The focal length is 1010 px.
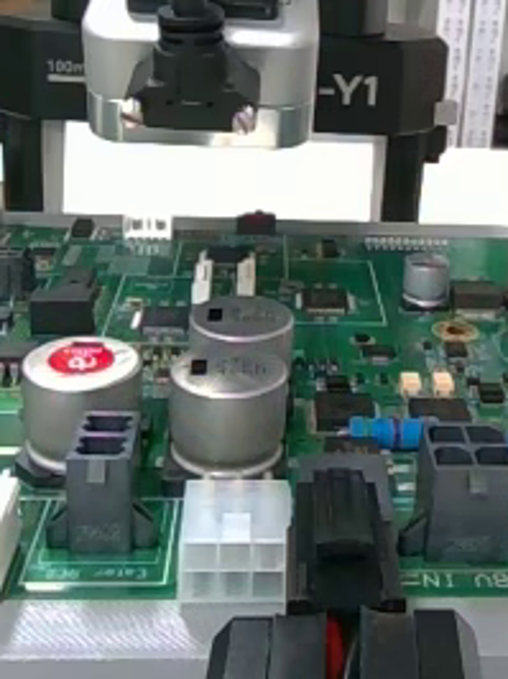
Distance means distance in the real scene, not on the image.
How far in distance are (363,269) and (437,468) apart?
10.6cm

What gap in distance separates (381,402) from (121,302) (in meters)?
0.065

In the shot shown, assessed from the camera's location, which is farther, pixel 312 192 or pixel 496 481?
pixel 312 192

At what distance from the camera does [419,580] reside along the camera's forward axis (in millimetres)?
153

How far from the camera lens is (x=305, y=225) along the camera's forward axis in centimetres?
27.2

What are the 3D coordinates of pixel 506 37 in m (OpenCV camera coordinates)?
(0.669, -0.803, 2.538)

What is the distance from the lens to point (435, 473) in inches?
6.05

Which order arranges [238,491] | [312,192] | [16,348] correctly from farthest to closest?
[312,192]
[16,348]
[238,491]

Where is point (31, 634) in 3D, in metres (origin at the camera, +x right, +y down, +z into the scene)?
(-0.029, 0.038, 0.143)

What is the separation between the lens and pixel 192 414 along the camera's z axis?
0.168 metres

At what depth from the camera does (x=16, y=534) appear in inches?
6.19

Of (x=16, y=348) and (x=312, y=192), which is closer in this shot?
(x=16, y=348)

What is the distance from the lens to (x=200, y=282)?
0.775 feet

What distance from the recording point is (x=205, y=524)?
0.480ft

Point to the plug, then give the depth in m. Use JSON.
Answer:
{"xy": [348, 547], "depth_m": 0.124}

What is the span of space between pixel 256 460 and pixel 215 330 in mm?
24

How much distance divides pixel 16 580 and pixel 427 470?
0.062 metres

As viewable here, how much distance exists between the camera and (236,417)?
0.167 meters
